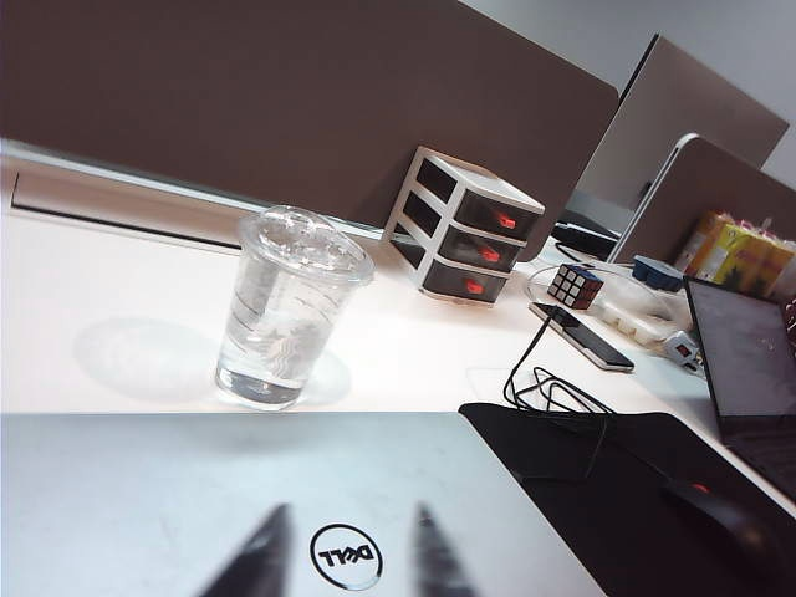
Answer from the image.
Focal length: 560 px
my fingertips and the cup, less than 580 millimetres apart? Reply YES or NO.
YES
